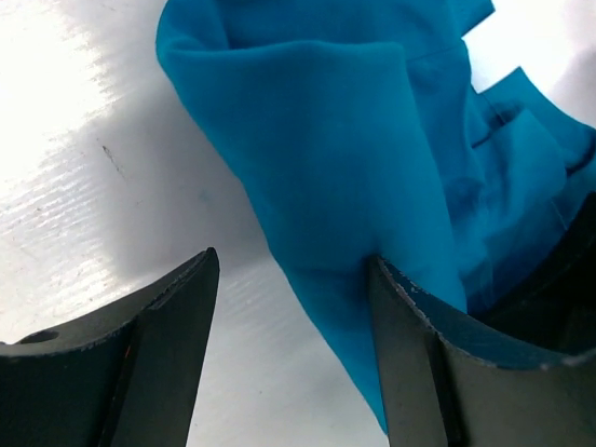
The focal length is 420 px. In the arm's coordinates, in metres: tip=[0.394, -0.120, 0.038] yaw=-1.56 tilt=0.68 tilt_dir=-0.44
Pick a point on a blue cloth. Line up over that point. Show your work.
Blue cloth: pixel (317, 65)
Going straight down, the gripper lands at: (291, 263)
Offset right in the image ≈ 0.002 m
Offset up in the image ≈ 0.066 m
Image right, in the arm's axes = (cos(yaw), sin(yaw)) = (cos(-1.56), sin(-1.56)) = (0.011, -1.000)
Image up, in the arm's axes = (-sin(yaw), cos(yaw)) = (1.000, 0.011)
Move = offset right × image right + offset up × image up = 0.002 × (0.011, -1.000) + 0.066 × (1.000, 0.011) = (0.066, -0.001) m
New position = tip + move = (0.394, -0.120) + (0.066, -0.001) = (0.460, -0.121) m
Length of the move = √(0.066² + (-0.001)²) = 0.066 m
Lined up before the move (within 0.02 m)? 0.066 ≥ 0.02, so no
